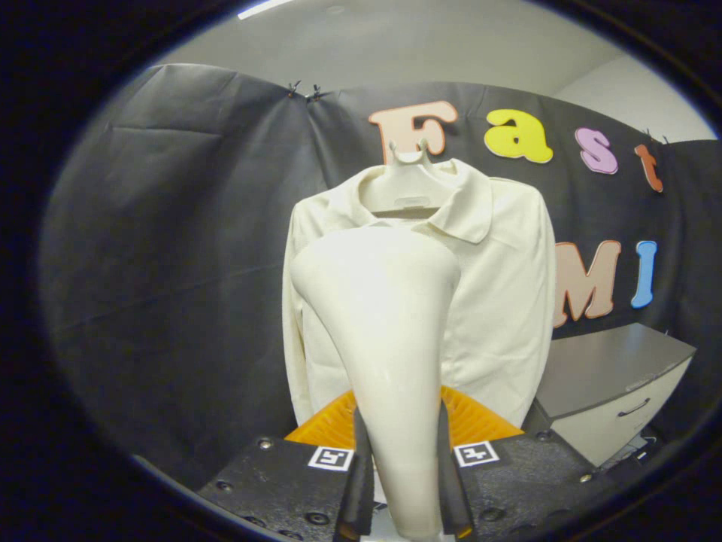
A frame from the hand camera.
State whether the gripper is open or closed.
Closed around a white object.
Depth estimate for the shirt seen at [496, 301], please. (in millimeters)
282 mm
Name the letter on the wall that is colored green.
No letter is green; the "a" is yellow.
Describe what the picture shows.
A gripper holds a smooth white object with a wide, rounded top in front of a cream collared shirt on a hanger, with a black backdrop, colorful letters and a small cabinet behind.
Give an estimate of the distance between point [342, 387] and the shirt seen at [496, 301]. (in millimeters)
274 mm
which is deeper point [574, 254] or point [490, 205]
point [574, 254]
